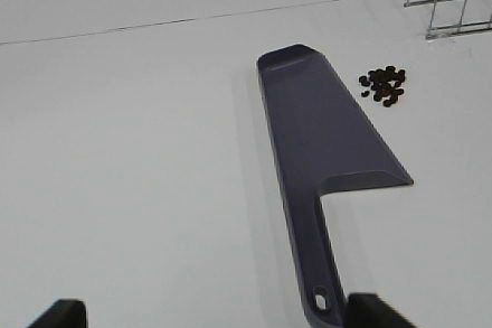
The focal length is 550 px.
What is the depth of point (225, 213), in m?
0.470
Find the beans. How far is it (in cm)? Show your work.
Location: (385, 83)
Edge pixels: (362, 86), (400, 86)
Size in pixels = 400 - 362 = 38 px
Actual size ≈ 3.8 cm
Distance = focal length * actual size / size in pixels = 550 * 3.8 / 38 = 55.0 cm
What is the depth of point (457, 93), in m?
0.553
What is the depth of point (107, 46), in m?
0.653
